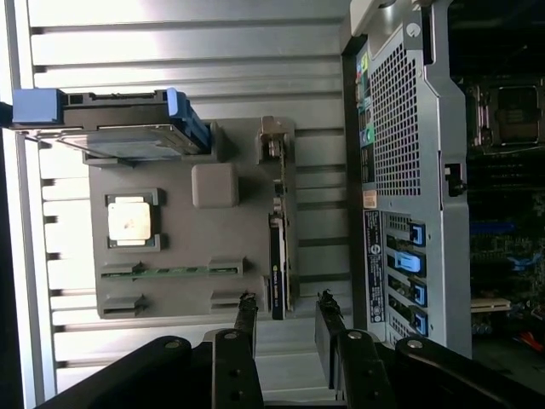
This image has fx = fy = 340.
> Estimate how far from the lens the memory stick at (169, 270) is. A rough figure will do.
about 35 cm
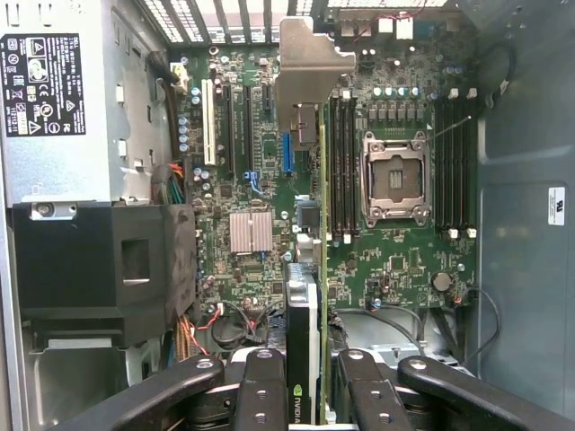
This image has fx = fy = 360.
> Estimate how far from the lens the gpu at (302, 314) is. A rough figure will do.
about 12 cm
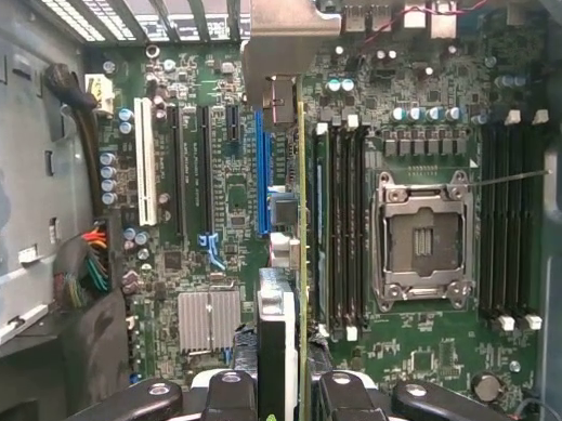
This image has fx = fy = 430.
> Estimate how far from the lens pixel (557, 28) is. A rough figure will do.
about 30 cm
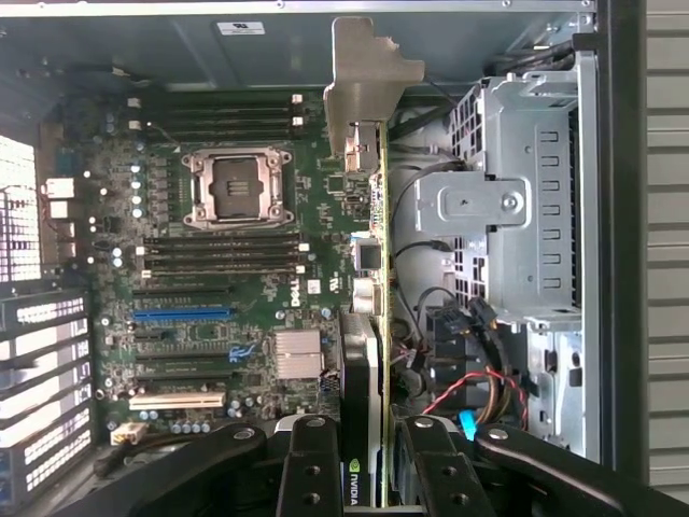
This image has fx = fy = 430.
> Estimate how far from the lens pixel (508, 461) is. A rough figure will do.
about 9 cm
